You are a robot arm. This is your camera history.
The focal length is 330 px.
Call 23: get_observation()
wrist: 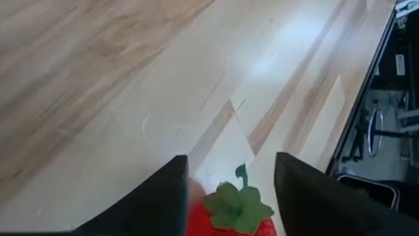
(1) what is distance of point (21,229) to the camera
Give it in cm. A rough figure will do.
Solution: 9
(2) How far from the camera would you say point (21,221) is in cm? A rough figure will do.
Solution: 9
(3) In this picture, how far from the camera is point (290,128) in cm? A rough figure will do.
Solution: 22
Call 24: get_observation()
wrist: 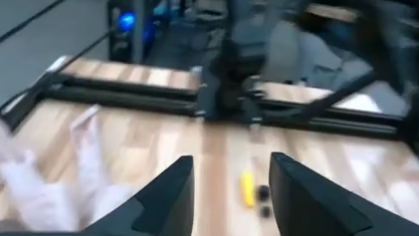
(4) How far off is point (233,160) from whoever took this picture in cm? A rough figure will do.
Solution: 55
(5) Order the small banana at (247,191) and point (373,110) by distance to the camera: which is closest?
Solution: small banana at (247,191)
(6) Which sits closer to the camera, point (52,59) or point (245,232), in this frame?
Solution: point (245,232)
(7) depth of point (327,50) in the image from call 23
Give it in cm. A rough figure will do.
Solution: 26
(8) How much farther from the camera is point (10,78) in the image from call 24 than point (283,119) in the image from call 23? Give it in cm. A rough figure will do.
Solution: 196
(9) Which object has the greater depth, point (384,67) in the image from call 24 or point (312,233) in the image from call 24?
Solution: point (384,67) in the image from call 24
